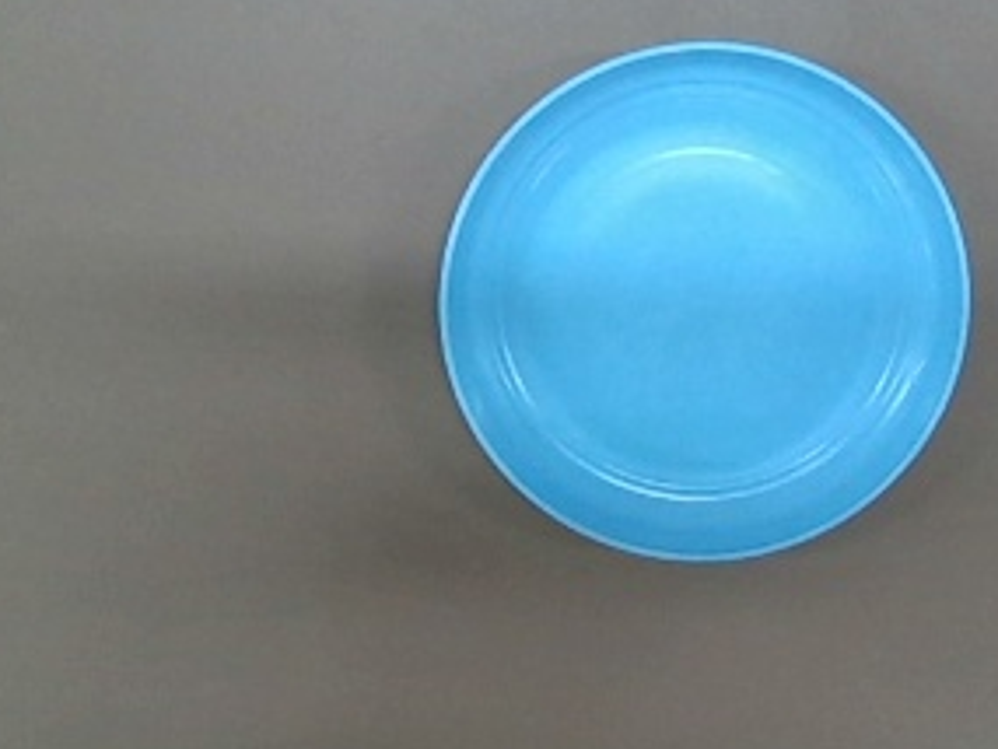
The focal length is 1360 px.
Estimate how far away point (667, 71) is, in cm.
49.6
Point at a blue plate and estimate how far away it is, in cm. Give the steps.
Position in the image: (702, 264)
Endpoints: (519, 487), (890, 116)
Apparent span = √((890 − 519)² + (487 − 116)²) = 525 px
Physical span ≈ 19.6 cm
Depth = focal length × physical span ÷ apparent span = 1360 × 19.6 ÷ 525 = 50.8 cm
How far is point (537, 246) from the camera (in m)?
0.517
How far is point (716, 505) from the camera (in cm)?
53.5
